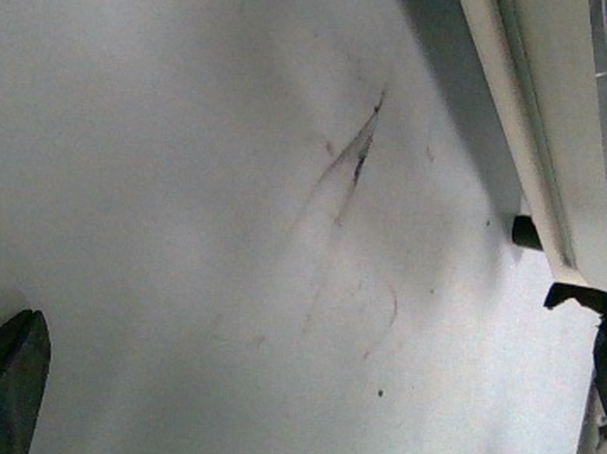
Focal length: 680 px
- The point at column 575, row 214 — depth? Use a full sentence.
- The camera is separated from the point at column 575, row 214 by 25.9cm.
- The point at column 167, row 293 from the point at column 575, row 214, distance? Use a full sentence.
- From the point at column 167, row 293 to the point at column 575, row 214 it is 18.6cm.
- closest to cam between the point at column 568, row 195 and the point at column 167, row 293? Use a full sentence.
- Weighing the point at column 568, row 195 against the point at column 167, row 293 for camera distance, the nearer is the point at column 167, row 293.
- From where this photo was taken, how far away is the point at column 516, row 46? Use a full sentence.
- Measured from the camera, the point at column 516, row 46 is 17.4cm away.
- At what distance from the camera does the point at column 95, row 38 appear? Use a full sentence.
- Seen from the camera, the point at column 95, row 38 lies at a depth of 9.8cm.
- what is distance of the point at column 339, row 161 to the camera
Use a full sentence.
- The z-distance from the camera to the point at column 339, row 161 is 17.6cm.
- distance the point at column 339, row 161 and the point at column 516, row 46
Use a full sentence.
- The vector from the point at column 339, row 161 to the point at column 516, row 46 has a length of 5.3cm.
